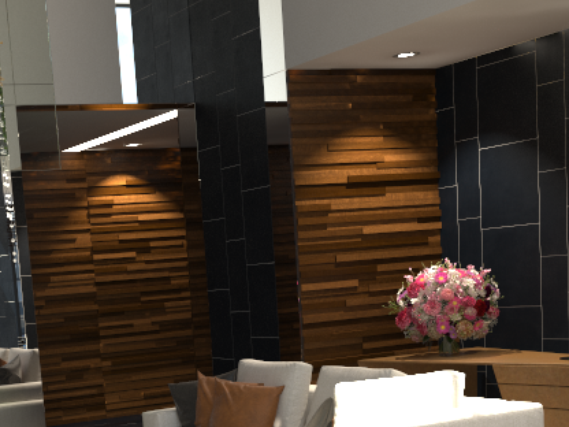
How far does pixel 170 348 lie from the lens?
12.9m

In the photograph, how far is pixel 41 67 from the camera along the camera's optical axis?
826 centimetres

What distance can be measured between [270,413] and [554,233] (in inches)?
99.0

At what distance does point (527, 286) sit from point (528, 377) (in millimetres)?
1338

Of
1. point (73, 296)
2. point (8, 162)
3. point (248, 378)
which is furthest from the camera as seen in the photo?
point (73, 296)

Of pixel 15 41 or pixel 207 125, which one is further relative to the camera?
pixel 207 125

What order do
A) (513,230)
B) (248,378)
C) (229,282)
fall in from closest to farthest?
(248,378) < (513,230) < (229,282)

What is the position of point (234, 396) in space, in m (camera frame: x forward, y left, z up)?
(7.17, 0.29, -1.09)

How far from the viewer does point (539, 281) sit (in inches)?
335

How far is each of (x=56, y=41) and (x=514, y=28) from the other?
3.39m

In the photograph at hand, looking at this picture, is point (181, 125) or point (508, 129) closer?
point (508, 129)

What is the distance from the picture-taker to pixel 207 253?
387 inches

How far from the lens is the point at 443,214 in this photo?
9.36 meters

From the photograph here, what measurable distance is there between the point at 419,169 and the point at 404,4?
6.34ft

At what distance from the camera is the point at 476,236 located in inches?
357

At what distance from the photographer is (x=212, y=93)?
9667 mm

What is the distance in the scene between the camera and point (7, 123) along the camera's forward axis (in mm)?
8095

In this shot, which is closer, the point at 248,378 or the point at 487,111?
the point at 248,378

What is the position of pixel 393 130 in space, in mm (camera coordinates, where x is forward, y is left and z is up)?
(9207, -781, 572)

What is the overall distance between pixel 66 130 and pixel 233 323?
2.59m

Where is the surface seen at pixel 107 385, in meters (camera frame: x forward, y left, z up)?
(12.44, 1.87, -1.79)

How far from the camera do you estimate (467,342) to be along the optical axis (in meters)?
9.14

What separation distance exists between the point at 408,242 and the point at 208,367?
6.46ft
